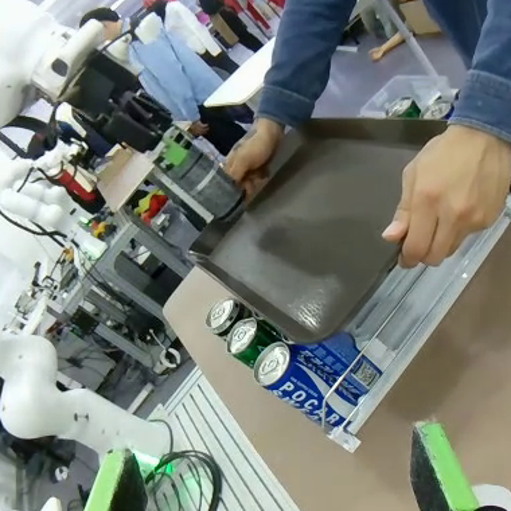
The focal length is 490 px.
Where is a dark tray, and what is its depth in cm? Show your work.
Location: (305, 256)
Opposite edges: (251, 307), (402, 120)
Apparent size = √((402 - 251)² + (307 - 120)²) = 240 px
Actual size ≈ 29.2 cm
Depth = focal length × actual size / apparent size = 490 × 29.2 / 240 = 59.6 cm
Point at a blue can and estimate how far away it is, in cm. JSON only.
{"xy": [357, 383], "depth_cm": 55.9}
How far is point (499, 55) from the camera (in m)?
0.386
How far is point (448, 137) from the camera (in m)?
0.413
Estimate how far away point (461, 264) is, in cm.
61.0
